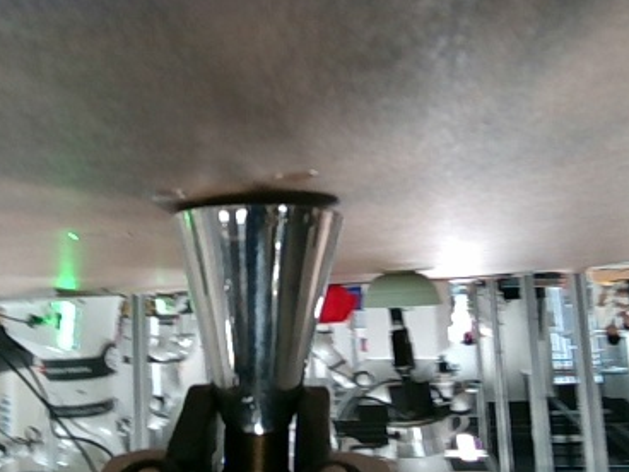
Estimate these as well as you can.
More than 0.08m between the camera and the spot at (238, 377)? yes
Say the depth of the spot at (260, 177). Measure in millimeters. 122mm.
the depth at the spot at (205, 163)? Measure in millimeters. Estimated at 107mm.
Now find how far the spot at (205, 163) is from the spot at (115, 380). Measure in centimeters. Somewhere around 114.7cm.
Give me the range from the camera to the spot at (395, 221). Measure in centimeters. It's 22.4cm away.
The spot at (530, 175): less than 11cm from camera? no
